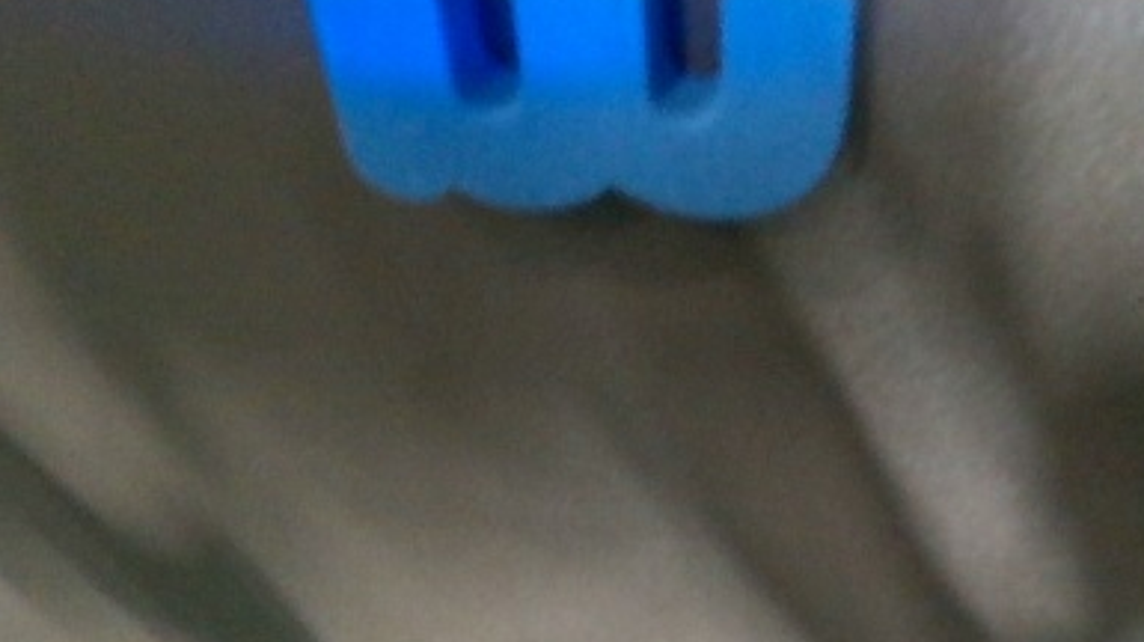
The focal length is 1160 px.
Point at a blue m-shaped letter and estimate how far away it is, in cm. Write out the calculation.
Pixel: (521, 84)
Edges: (310, 11), (854, 22)
Apparent size = √((854 - 310)² + (22 - 11)²) = 544 px
Actual size ≈ 3.6 cm
Depth = focal length × actual size / apparent size = 1160 × 3.6 / 544 = 7.7 cm
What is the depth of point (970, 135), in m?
0.084
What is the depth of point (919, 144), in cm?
8.5
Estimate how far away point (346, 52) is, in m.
0.078
